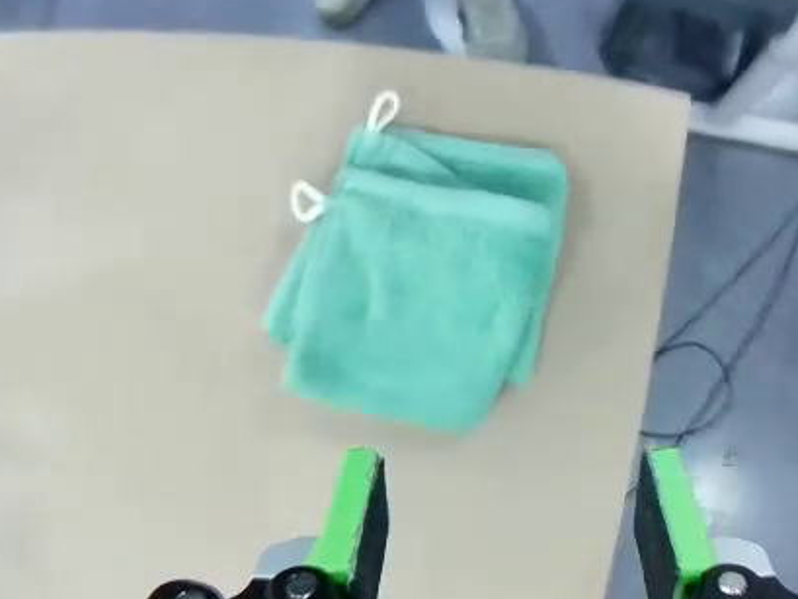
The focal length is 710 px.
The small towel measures 18.9 cm across.
